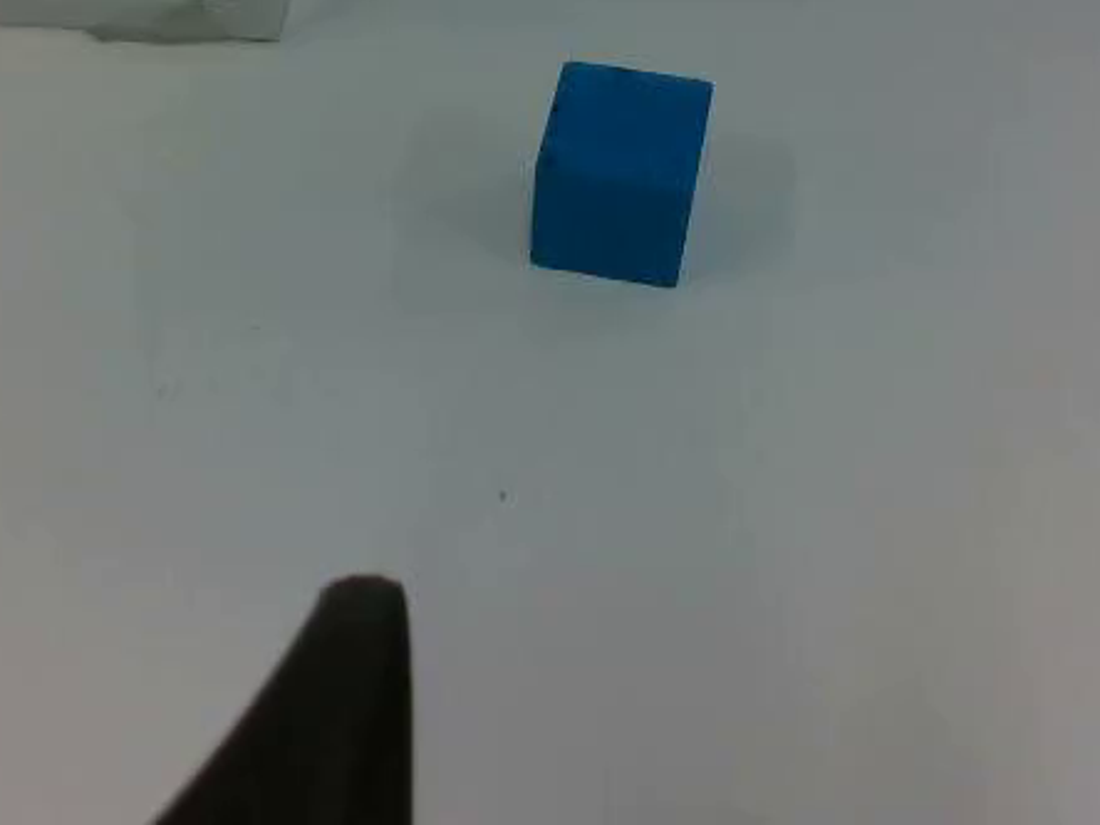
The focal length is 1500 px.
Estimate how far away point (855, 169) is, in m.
0.533
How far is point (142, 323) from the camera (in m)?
0.487
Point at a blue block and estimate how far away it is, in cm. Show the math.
Pixel: (623, 174)
Endpoints: (597, 278), (635, 71)
Span in the image = √((635 − 597)² + (278 − 71)²) = 210 px
Actual span ≈ 6.9 cm
Depth = focal length × actual span / span in the image = 1500 × 6.9 / 210 = 49.3 cm
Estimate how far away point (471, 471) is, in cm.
45.2
